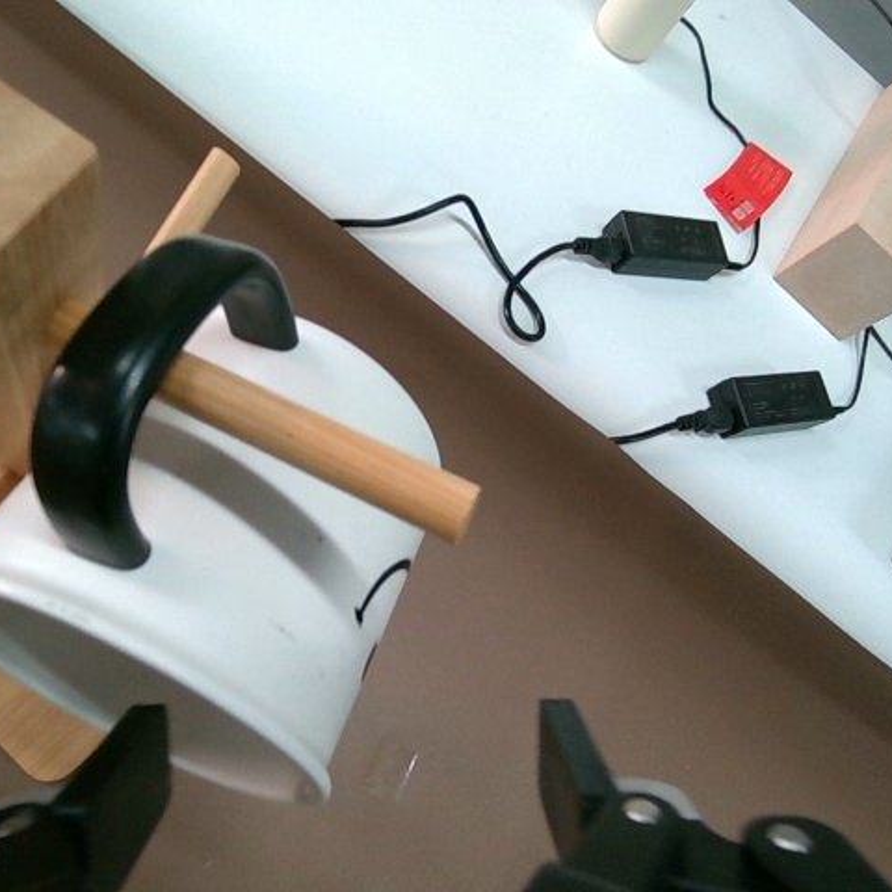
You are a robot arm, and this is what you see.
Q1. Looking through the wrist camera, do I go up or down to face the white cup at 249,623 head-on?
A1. up

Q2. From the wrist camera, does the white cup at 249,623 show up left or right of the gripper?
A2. left

